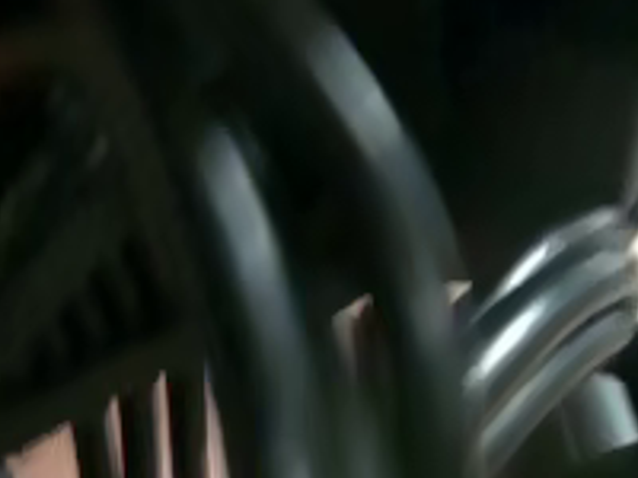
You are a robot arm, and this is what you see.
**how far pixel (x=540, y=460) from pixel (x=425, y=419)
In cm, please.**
25.5 cm.

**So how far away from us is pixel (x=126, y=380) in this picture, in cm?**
11.6 cm.

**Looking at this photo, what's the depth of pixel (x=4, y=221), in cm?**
10.9 cm.

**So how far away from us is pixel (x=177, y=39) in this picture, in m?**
0.097 m.

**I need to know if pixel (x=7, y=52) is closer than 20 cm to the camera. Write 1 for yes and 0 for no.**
1

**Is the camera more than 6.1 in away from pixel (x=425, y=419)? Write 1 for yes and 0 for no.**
0

